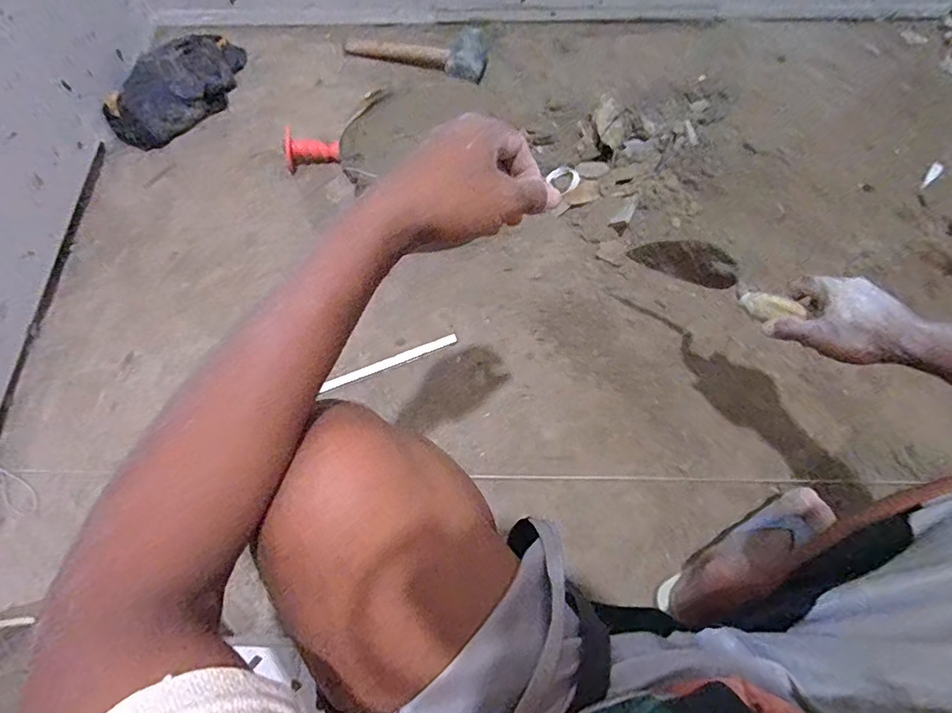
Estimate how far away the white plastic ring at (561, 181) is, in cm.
92.1
